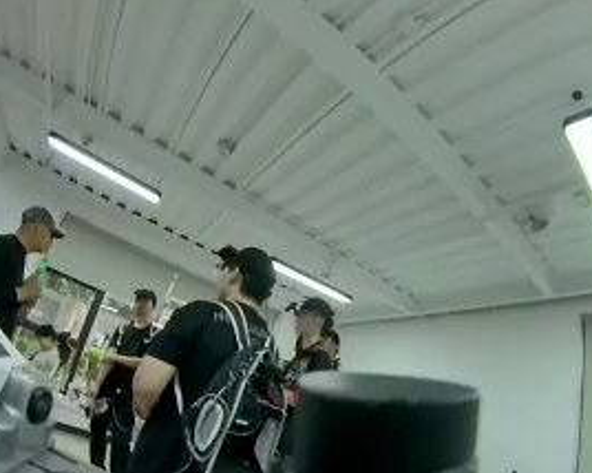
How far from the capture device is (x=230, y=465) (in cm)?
93.4

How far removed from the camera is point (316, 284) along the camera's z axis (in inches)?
152.94

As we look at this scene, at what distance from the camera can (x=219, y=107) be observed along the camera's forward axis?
8.074ft

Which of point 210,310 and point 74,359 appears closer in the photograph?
point 210,310

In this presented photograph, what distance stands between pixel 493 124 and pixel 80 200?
15.596 ft

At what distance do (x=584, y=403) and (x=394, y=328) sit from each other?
2.71 meters

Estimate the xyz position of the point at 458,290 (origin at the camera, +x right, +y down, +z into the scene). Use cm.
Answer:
(191.3, 60.8, 360.2)

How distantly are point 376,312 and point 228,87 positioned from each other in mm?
3632

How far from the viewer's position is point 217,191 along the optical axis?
10.662ft

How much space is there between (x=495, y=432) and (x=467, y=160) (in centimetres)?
267.2

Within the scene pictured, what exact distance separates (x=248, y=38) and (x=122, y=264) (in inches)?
150.77

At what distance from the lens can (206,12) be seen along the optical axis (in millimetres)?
1827

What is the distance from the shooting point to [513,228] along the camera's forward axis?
7.508 ft

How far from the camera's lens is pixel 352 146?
7.742 ft

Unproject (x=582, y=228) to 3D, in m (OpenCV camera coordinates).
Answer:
(2.224, -0.159, 2.051)

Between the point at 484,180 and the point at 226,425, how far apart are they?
2.21 m

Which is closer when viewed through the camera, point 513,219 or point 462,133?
point 462,133

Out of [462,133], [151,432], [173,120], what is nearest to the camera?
[151,432]

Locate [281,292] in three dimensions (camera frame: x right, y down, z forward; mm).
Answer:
(-238, 864, 5198)

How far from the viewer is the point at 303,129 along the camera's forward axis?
2363mm

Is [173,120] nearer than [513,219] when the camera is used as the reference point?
No

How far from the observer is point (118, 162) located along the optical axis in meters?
3.54

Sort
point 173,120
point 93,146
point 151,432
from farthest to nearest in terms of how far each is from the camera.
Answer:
point 93,146 > point 173,120 > point 151,432
